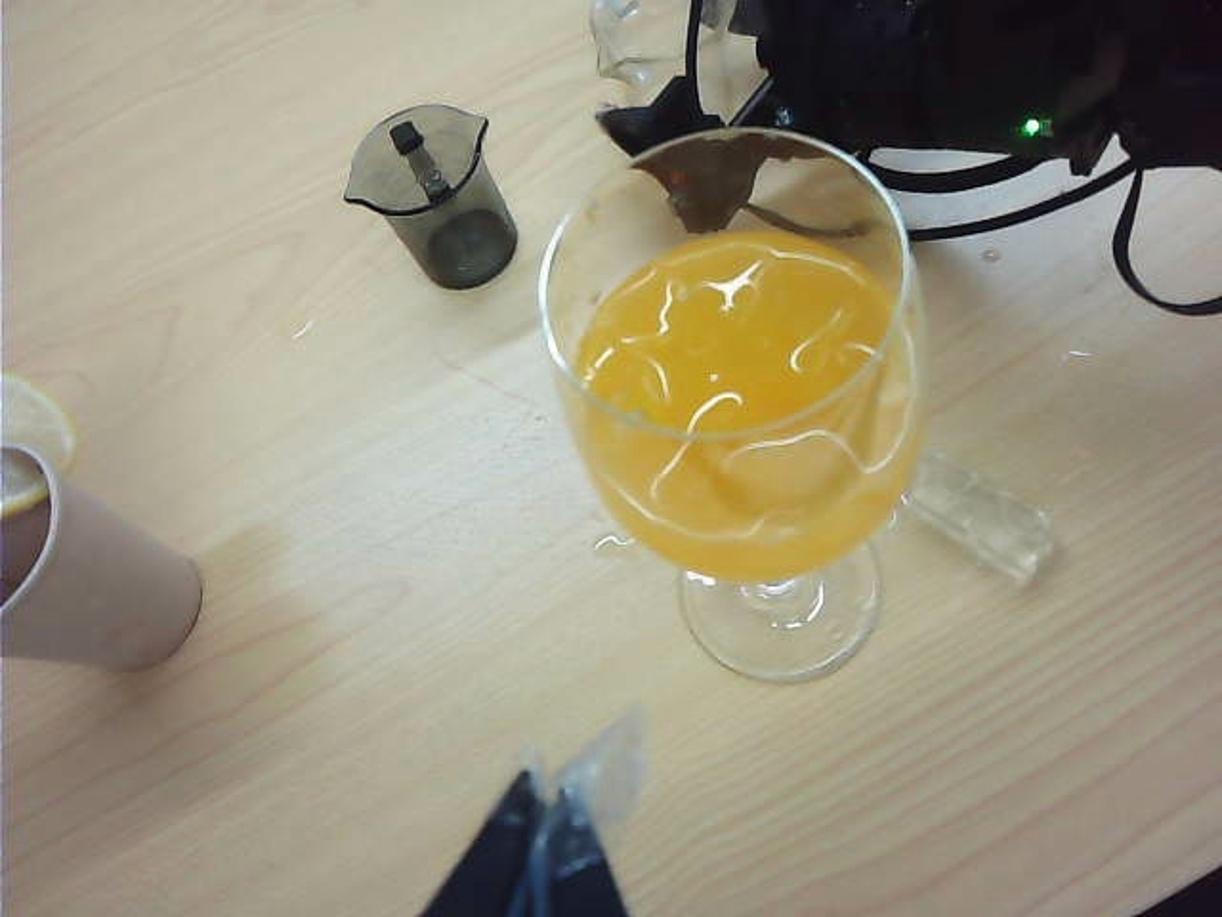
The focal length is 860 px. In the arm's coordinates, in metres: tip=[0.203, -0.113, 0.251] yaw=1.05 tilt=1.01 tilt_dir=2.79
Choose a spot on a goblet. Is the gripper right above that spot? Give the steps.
Goblet: pixel (745, 383)
Where the gripper would land: (771, 887)
Offset right in the image ≈ 0.019 m (measured in the arm's xy plane; from this camera angle, the point appears left of the landing spot)
Offset up in the image ≈ 0.089 m
Image right, in the arm's axes = (cos(yaw), sin(yaw)) = (cos(1.05), sin(1.05)) = (0.498, 0.867)
Image up, in the arm's axes = (-sin(yaw), cos(yaw)) = (-0.867, 0.498)
Move = offset right * image right + offset up * image up = 0.019 * (0.498, 0.867) + 0.089 * (-0.867, 0.498) = (-0.068, 0.061) m
Target = tip + move = (0.203, -0.113) + (-0.068, 0.061) = (0.135, -0.052) m
Length of the move = sqrt((-0.068)^2 + 0.061^2) = 0.091 m
Lined up (within 0.02 m)? 0.091 >= 0.02, so no
